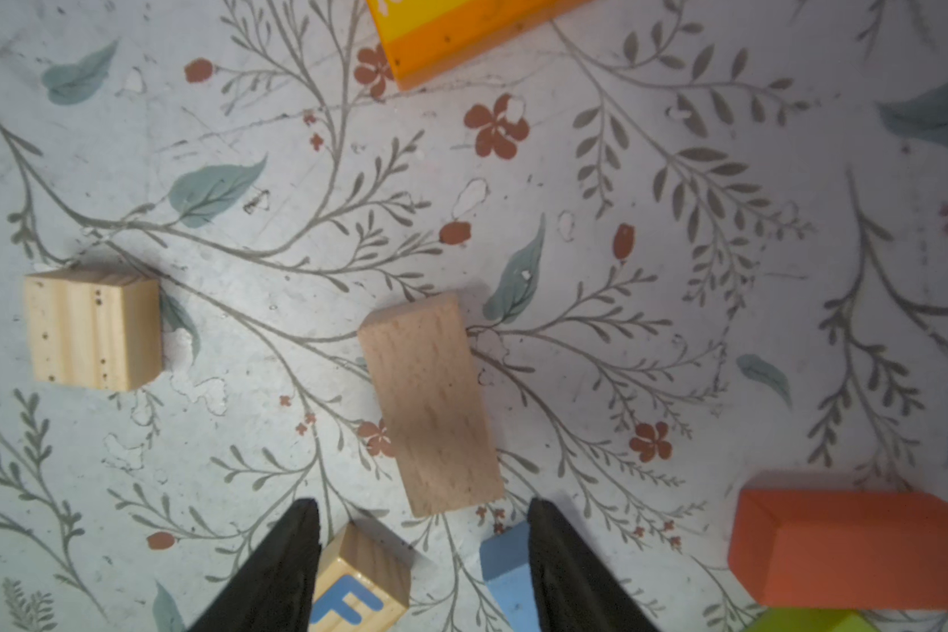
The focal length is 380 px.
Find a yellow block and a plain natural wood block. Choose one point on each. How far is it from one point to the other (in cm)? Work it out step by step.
Yellow block: pixel (444, 16), depth ≈ 8.9 cm
Plain natural wood block: pixel (413, 338), depth ≈ 10.6 cm
Offset in the image plane ≈ 7.2 cm
Depth offset = 10.6 − 8.9 = 1.7 cm
Distance = √(offset in the image plane² + depth offset²) = √(7.2² + 1.7²) = 7.4 cm
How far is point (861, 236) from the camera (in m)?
0.110
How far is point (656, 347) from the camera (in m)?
0.119
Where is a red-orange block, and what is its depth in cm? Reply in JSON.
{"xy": [823, 549], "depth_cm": 11.5}
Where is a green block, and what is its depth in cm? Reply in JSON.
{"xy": [789, 630], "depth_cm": 13.0}
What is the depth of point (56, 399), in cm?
12.9
